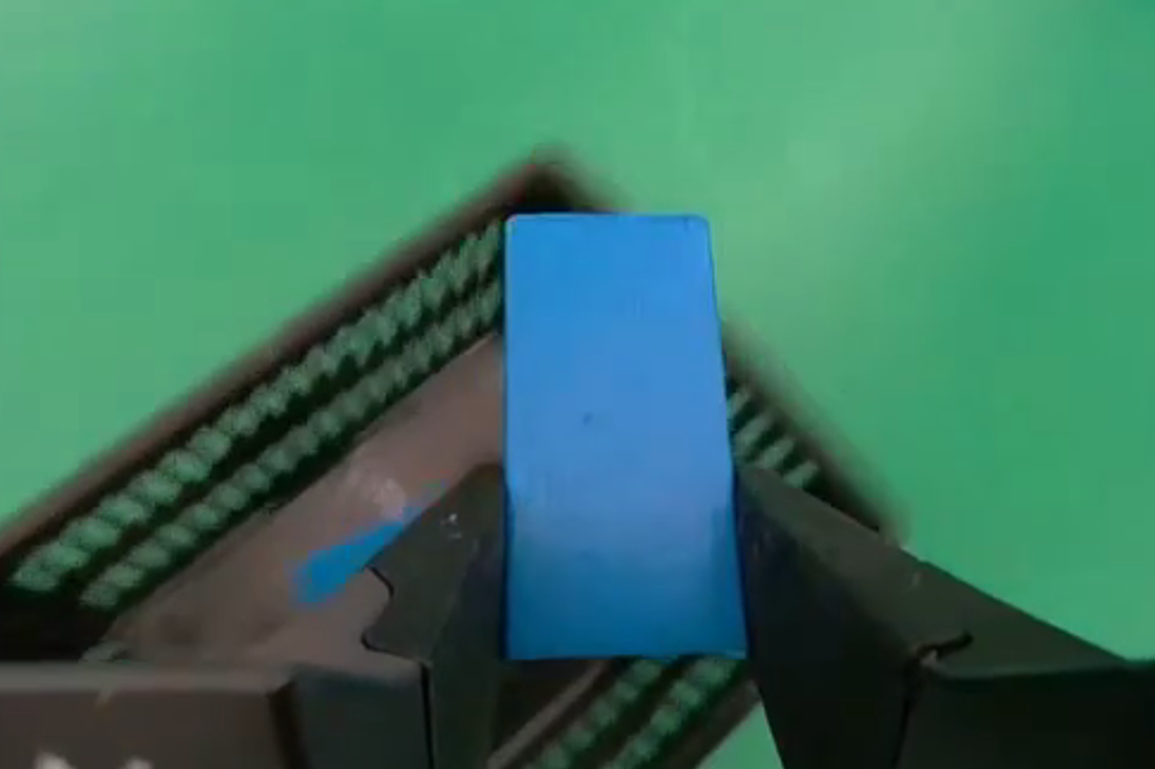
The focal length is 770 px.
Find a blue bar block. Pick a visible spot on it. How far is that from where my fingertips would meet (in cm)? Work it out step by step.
Where the fingertips would meet: pixel (613, 505), depth: about 11.0 cm
Blue bar block: pixel (622, 586), depth: about 9.7 cm
Forward = object depth - fingertip depth = 9.7 - 11.0 = -1.3 cm
Right of the fingertips: about 0.0 cm
Down from the fingertips: about 0.8 cm
Distance = sqrt(forward^2 + right^2 + down^2) = sqrt((-1.3)^2 + 0.0^2 + 0.8^2) = 1.5 cm
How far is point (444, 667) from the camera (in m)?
0.064
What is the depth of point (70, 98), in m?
0.220
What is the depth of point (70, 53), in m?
0.224
